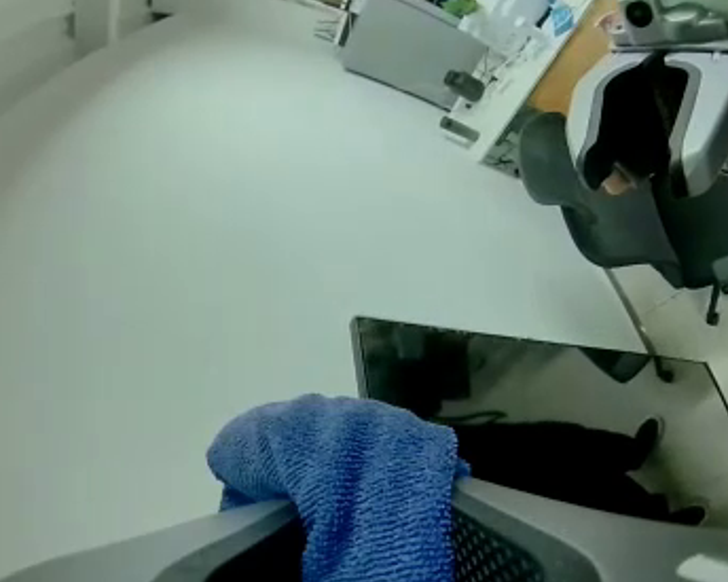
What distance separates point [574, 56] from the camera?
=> Roughly 109 cm
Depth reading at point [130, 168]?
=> Roughly 71 cm
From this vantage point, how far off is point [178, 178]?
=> Roughly 75 cm
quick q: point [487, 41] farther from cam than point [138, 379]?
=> Yes
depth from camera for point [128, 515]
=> Roughly 32 cm
